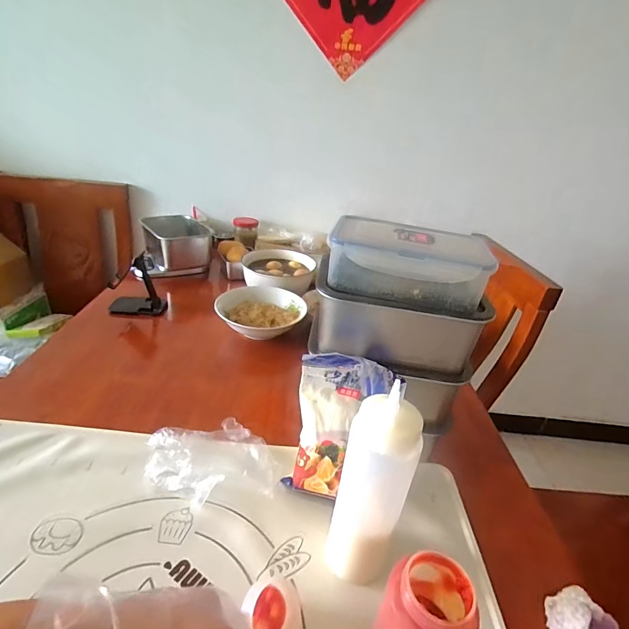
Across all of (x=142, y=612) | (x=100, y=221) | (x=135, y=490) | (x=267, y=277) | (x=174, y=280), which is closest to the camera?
(x=142, y=612)

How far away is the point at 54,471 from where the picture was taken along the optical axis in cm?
50.5

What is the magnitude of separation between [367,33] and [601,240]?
4.703ft

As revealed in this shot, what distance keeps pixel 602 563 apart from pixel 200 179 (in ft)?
5.770

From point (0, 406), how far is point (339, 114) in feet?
4.639

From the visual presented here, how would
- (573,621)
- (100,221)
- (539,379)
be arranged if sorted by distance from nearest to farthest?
(573,621) → (100,221) → (539,379)

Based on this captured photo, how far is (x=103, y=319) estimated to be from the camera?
0.871 metres

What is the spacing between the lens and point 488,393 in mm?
957

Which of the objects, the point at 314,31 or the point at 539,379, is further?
the point at 539,379

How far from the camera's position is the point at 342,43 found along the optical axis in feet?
3.707

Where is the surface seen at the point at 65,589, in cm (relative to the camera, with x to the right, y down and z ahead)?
(-11.9, 13.1, 18.4)

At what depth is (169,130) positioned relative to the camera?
141.2 cm

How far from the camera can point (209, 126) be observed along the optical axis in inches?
58.70

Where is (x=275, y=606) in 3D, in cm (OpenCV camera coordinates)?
(-3.9, 29.0, 38.2)

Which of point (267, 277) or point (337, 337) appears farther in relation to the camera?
point (267, 277)

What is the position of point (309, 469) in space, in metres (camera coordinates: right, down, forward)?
(-0.007, 0.198, 0.491)

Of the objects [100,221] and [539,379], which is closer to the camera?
[100,221]

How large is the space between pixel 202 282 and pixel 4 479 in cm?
69.1

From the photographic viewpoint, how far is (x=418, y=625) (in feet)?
0.886

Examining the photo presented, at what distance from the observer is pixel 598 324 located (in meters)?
1.809

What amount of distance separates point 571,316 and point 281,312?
5.414 feet

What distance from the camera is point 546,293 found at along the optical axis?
836mm

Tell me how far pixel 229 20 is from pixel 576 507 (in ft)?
7.026
